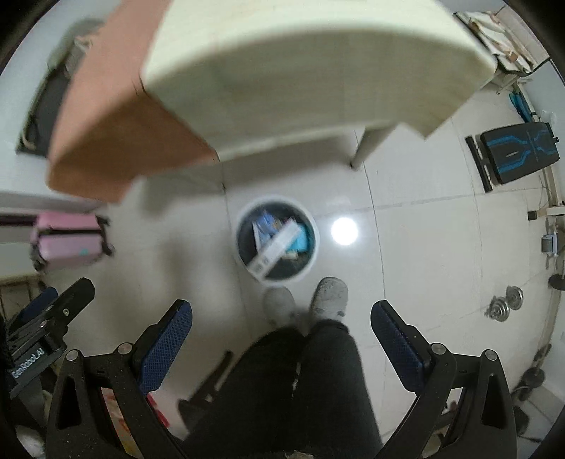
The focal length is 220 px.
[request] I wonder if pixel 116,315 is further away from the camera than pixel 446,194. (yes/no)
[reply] yes
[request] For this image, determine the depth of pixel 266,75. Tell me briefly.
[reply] I'd say 20.3 cm.
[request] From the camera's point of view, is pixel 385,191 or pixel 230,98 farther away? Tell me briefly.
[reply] Pixel 385,191 is further away.
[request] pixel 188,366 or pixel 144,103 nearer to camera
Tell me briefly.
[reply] Pixel 144,103, it seems.
